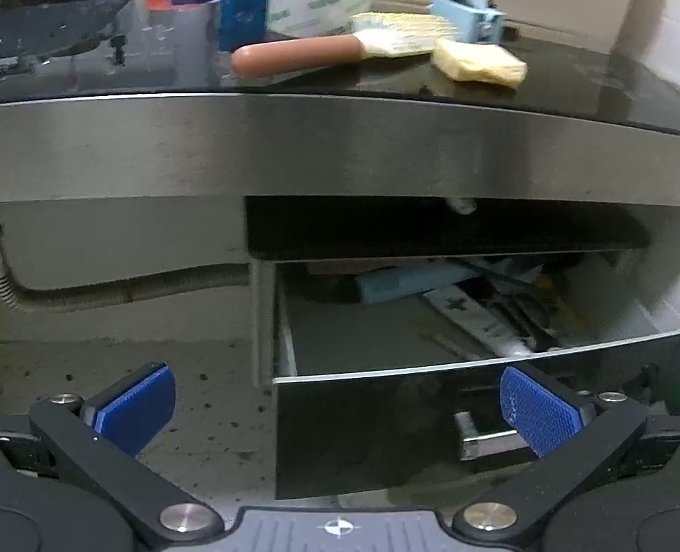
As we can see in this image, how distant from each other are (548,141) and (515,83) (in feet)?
0.161

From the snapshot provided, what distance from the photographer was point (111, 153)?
11.58 inches

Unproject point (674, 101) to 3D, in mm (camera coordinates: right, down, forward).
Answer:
(350, -175, 439)

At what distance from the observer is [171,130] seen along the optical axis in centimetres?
29.3

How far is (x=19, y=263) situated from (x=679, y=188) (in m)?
0.980

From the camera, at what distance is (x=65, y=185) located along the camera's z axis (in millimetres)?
302

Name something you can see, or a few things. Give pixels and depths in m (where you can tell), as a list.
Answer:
- drawer (409, 427)
- tape roll (320, 1): 0.361 m

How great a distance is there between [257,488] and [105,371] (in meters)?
0.420

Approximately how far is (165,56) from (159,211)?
553 millimetres

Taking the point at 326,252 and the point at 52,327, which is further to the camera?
the point at 52,327

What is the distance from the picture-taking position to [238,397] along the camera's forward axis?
1.058 m

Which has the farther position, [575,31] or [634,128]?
[575,31]

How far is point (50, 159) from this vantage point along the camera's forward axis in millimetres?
288

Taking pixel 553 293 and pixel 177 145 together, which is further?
pixel 553 293

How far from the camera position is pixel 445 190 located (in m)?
0.360

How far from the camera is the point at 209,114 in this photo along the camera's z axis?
0.956 ft

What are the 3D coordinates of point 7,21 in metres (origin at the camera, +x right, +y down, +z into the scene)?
(-0.355, -0.260, 0.416)

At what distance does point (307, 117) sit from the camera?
30.4 centimetres
